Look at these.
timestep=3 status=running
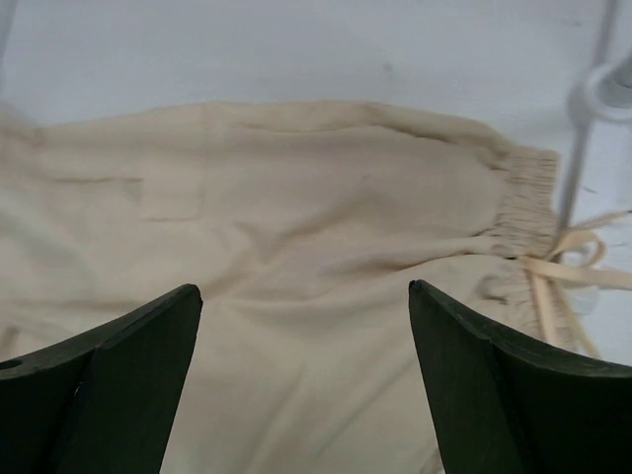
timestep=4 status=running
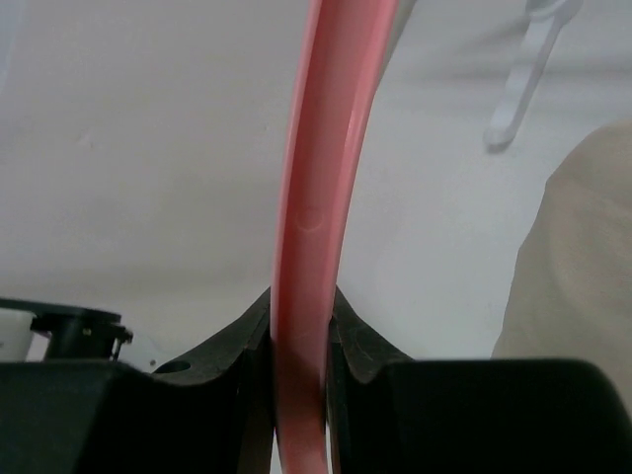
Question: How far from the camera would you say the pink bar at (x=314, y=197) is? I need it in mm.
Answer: 81

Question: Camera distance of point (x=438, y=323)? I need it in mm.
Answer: 493

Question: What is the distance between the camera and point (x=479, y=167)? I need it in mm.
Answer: 507

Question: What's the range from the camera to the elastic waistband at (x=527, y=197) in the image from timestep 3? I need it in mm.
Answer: 331

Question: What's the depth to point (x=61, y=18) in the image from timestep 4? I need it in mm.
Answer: 544

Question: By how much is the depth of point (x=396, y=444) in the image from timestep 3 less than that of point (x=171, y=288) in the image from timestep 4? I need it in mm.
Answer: 433

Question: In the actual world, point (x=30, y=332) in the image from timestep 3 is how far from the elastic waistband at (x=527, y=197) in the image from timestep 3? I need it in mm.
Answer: 497

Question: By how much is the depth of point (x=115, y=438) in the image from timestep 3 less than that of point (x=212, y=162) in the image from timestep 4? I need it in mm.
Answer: 612

